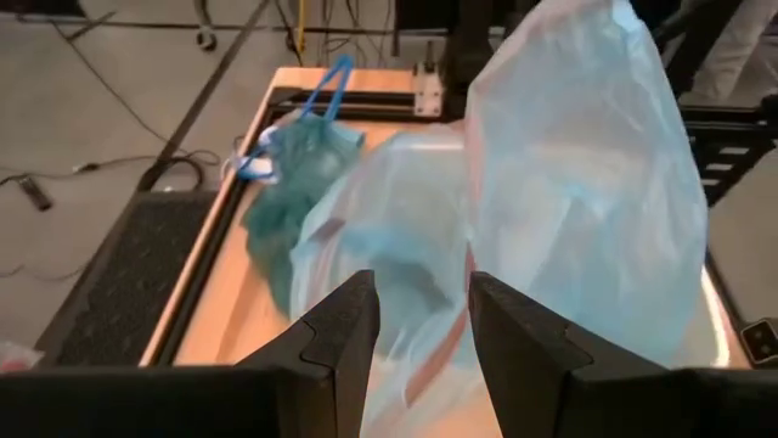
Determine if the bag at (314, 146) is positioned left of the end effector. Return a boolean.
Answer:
true
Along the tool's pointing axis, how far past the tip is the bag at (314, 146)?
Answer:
roughly 14.6 in
